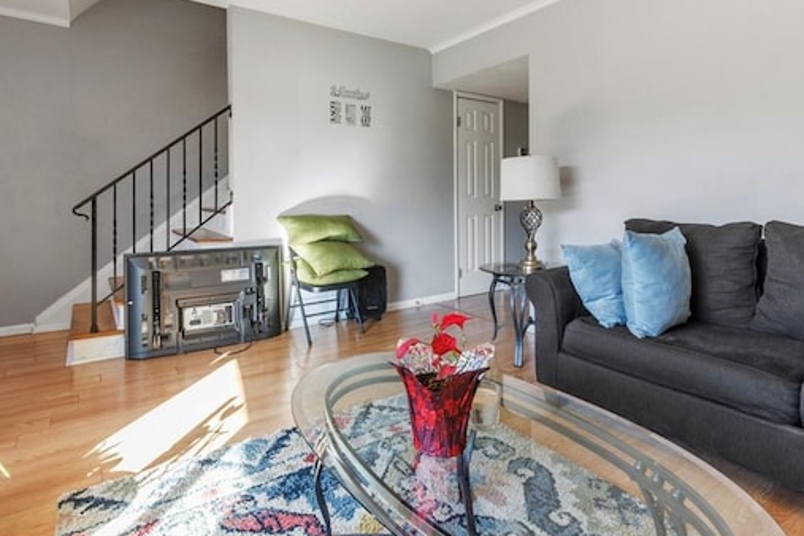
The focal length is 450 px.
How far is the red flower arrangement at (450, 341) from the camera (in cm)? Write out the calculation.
Endpoints: (394, 362), (491, 342)
Actual span ≈ 28.5 cm
Span in the image = √((491 − 394)² + (362 − 342)²) = 99 px
Distance from the camera = focal length × actual span ÷ span in the image = 450 × 28.5 ÷ 99 = 129.5 cm
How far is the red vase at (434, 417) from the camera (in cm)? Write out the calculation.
Endpoints: (449, 375), (449, 458)
Actual span ≈ 23.3 cm
Span in the image = 458 − 375 = 83 px
Distance from the camera = focal length × actual span ÷ span in the image = 450 × 23.3 ÷ 83 = 126.3 cm
